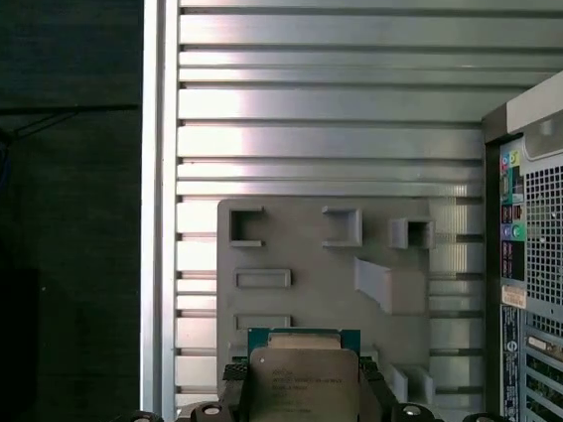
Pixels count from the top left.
What's the camera's distance to the cpu @ [303, 394]? -> Approx. 149 mm
Say the depth of point [500, 352]. -> Approx. 388 mm
camera to point [61, 63] distance pls -> Approx. 1268 mm
Find the depth of point [30, 195]. -> Approx. 1236 mm
Which is nearer to us in this shot, point [339, 296] or point [542, 203]? -> Point [542, 203]
camera to point [423, 261] distance pls -> Approx. 404 mm
How far are the cpu @ [303, 394] and point [423, 261] from each other? -> Approx. 290 mm
Say the depth of point [518, 63]. -> Approx. 420 mm
